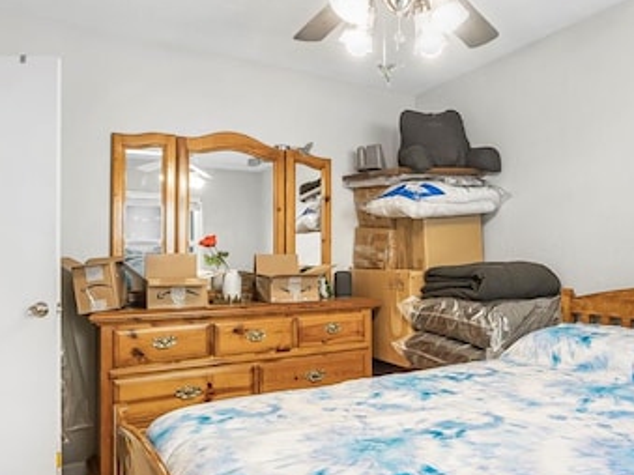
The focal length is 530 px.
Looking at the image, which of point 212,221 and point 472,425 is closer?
point 472,425

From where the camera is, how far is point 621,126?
247 cm

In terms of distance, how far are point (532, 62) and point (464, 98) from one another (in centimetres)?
57

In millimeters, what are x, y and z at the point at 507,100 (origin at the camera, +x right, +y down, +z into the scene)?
(1170, -831, 3152)

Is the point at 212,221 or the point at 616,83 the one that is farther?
the point at 212,221

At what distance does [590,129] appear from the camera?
8.64ft

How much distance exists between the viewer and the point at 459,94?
354cm

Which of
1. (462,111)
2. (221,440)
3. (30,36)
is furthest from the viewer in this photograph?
(462,111)

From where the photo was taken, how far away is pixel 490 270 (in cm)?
262

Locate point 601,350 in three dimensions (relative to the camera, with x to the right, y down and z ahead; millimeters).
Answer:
(1112, 441, 1919)

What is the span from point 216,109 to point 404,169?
1.20 metres

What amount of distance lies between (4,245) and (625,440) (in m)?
2.55

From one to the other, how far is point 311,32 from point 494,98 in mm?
1566

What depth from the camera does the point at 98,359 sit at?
2890 millimetres

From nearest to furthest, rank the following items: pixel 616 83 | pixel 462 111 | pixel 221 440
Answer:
1. pixel 221 440
2. pixel 616 83
3. pixel 462 111

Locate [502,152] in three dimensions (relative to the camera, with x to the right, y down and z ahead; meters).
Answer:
(1.16, -0.52, 3.20)

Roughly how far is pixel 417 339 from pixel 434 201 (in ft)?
2.62

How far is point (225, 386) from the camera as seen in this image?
9.09 ft

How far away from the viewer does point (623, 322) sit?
234 cm

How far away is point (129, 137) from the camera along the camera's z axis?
10.3 ft

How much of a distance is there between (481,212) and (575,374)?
145cm

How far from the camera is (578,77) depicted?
2691 millimetres

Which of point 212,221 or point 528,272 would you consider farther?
point 212,221
